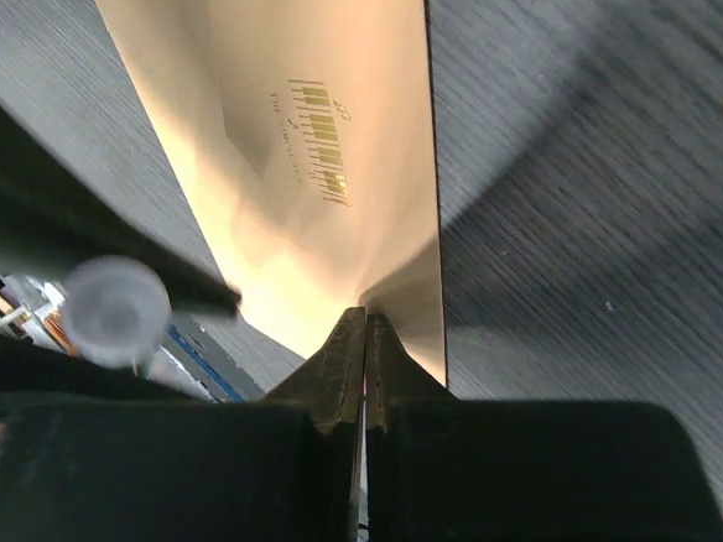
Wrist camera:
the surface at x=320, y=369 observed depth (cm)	9.6
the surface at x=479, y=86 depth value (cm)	8.1
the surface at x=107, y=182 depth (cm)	23.9
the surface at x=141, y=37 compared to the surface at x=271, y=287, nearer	surface at x=141, y=37
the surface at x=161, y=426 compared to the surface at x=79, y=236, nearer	surface at x=161, y=426
